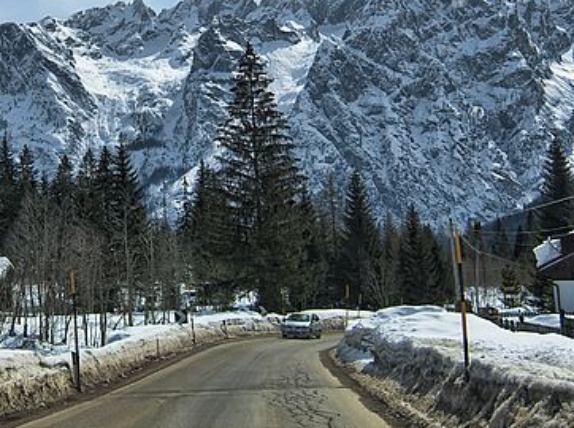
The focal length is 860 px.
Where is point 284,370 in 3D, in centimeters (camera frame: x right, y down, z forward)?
(-15, 427, 2505)

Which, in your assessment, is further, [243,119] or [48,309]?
[243,119]

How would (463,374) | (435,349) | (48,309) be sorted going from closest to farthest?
1. (463,374)
2. (435,349)
3. (48,309)

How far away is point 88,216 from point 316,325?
30288 millimetres

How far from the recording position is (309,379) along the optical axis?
22013mm

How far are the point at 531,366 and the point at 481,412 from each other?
857 mm

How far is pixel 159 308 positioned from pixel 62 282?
2020 centimetres

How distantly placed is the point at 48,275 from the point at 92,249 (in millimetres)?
5592

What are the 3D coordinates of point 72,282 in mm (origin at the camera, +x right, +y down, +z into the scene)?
(-5281, 1680, 21132)

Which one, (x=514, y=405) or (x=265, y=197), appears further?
(x=265, y=197)

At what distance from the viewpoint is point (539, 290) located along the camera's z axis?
80686 mm

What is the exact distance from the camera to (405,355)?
19229 mm

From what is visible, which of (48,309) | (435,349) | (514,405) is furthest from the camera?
(48,309)

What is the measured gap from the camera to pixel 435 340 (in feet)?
65.8

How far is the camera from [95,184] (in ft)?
257

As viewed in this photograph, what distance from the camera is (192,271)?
256ft

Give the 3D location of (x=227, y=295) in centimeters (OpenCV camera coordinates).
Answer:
(-473, 615, 6790)

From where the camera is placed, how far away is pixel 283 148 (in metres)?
65.6

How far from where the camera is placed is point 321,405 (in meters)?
16.4

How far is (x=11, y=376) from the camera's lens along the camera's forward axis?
16158 mm

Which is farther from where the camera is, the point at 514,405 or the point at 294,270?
the point at 294,270

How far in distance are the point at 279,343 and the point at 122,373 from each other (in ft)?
56.0

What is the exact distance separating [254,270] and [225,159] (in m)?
8.72
